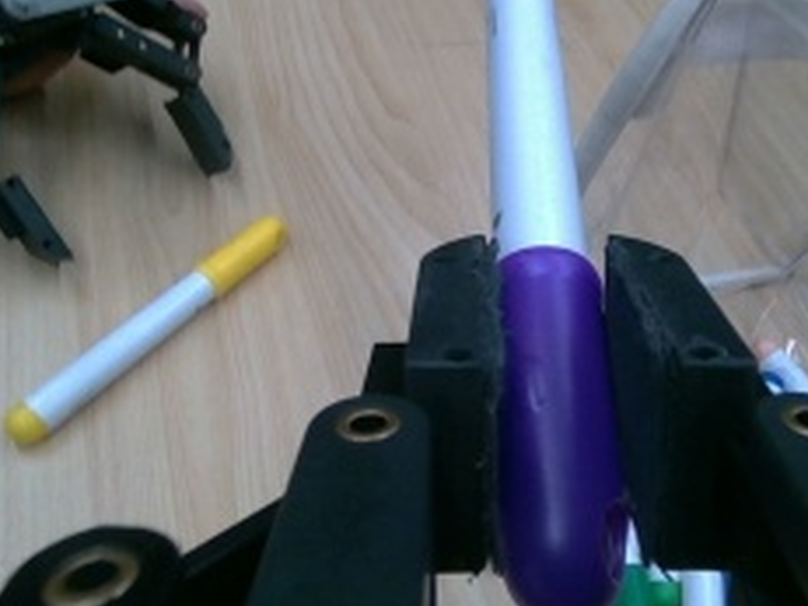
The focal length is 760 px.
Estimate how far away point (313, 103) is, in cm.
42.1
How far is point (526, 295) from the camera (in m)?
0.104
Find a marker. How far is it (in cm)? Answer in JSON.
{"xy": [225, 267], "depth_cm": 32.3}
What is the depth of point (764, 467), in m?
0.068
